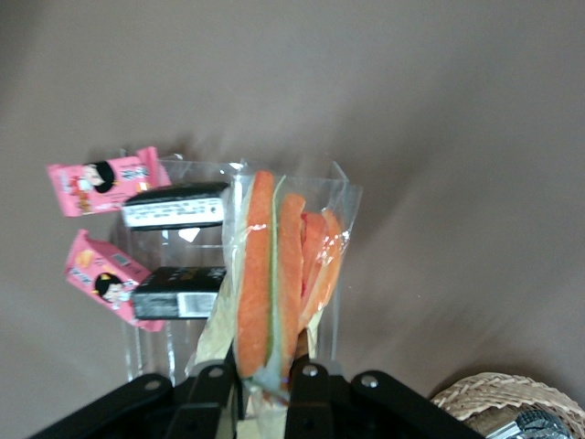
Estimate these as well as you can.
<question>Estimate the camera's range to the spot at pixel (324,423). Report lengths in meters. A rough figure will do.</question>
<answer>0.08 meters</answer>
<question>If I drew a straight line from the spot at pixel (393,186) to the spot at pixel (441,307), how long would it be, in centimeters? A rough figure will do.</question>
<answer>15 centimeters</answer>
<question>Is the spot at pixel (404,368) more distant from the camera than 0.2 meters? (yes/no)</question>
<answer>yes</answer>
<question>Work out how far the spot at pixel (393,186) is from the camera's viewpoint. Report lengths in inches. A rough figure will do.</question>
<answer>15 inches</answer>
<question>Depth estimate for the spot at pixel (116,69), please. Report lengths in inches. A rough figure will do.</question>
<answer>15 inches</answer>
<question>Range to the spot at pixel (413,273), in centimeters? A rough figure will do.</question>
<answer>40 centimeters</answer>
